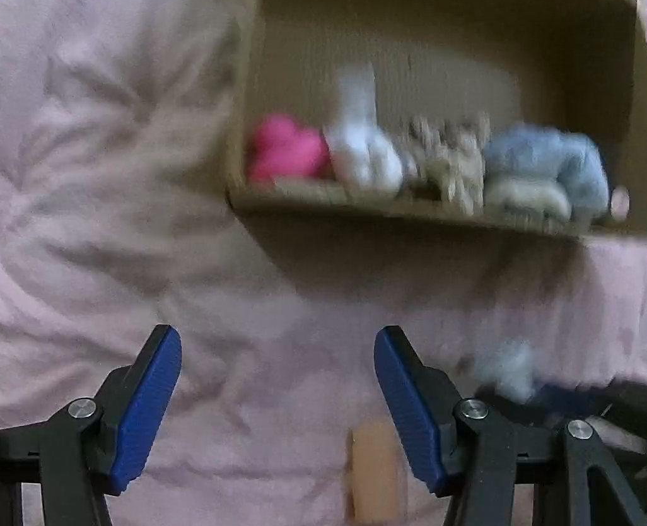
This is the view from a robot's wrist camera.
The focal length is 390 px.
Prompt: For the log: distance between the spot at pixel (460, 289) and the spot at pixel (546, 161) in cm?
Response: 9.4 centimeters

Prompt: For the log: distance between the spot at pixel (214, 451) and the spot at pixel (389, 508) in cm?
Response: 9.0 centimeters

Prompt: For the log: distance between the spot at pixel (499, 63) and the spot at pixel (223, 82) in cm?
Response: 21.0 centimeters

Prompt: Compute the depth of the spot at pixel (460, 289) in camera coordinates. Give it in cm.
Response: 22.3 centimeters

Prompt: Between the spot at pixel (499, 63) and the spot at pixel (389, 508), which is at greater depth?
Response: the spot at pixel (499, 63)

